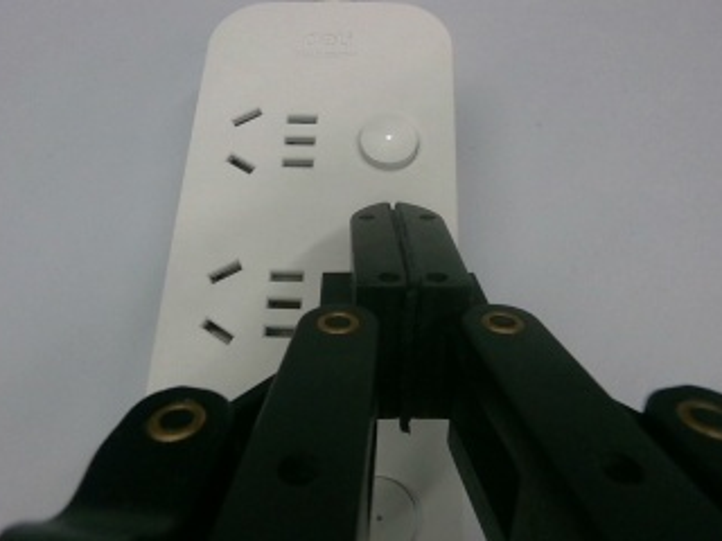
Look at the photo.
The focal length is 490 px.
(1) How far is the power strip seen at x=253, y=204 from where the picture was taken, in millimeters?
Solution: 122 mm
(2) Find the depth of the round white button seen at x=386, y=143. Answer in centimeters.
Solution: 12.4 cm
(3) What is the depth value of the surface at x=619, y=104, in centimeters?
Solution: 16.4 cm
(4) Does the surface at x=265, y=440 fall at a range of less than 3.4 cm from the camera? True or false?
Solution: false
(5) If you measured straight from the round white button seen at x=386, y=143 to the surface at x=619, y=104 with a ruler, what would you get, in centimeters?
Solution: 9.3 cm
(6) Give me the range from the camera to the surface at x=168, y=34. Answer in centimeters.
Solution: 18.1 cm
